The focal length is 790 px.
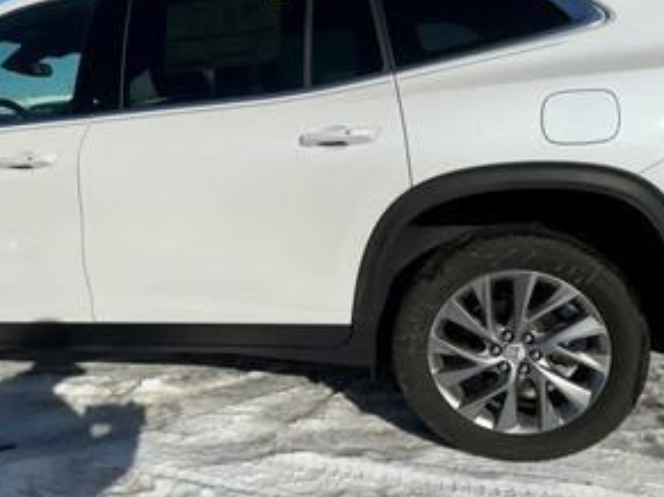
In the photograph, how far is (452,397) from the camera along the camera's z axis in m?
3.02

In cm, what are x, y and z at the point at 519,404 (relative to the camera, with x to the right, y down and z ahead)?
(67, 56, 302)

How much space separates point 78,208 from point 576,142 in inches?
72.1

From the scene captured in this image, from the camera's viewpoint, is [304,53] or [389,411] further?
[389,411]

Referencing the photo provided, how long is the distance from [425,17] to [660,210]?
3.43 ft

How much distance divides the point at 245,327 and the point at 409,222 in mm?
752

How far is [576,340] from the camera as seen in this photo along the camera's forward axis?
9.52 ft

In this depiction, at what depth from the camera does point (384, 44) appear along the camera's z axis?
9.60ft

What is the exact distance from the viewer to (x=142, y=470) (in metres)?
2.92

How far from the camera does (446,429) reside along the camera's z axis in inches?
119

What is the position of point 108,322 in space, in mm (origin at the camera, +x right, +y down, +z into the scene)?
(-907, 300, 3142)

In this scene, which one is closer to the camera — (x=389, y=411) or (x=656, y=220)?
(x=656, y=220)

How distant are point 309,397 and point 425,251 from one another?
104 cm

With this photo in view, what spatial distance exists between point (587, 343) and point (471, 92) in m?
0.97

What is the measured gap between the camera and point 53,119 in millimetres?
3104

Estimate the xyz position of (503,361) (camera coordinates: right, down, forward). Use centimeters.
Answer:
(60, 40, 294)

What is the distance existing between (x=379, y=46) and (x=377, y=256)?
775 millimetres

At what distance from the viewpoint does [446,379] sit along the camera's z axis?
9.82ft

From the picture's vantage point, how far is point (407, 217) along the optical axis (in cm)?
283
